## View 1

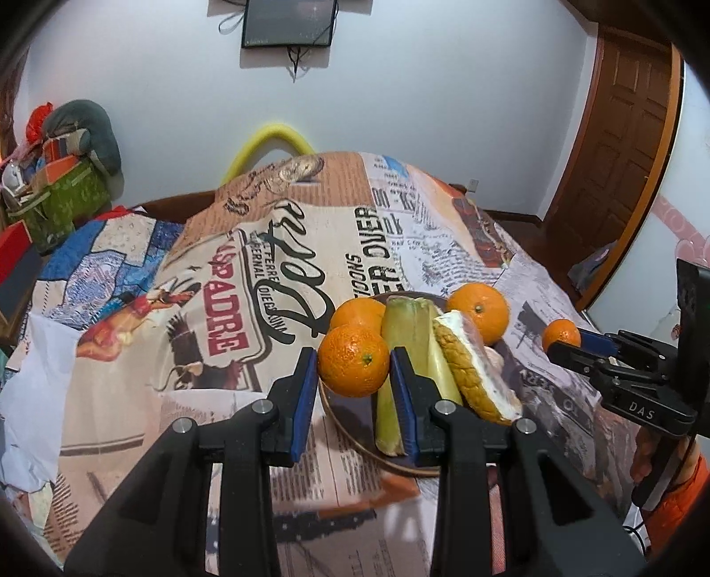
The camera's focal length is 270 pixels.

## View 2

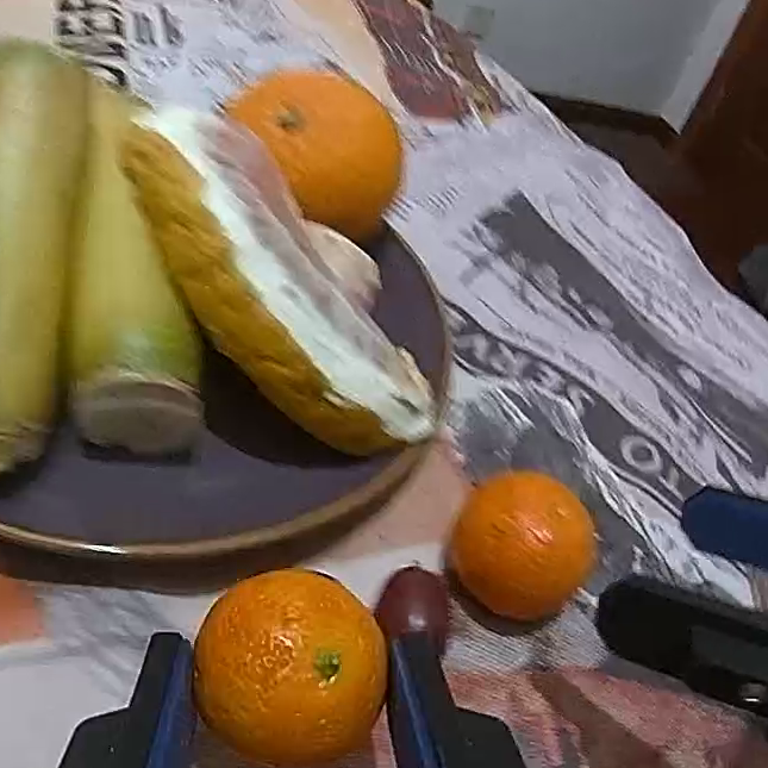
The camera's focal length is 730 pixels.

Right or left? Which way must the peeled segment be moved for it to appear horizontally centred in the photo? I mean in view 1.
Left.
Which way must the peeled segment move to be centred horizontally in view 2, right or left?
Right.
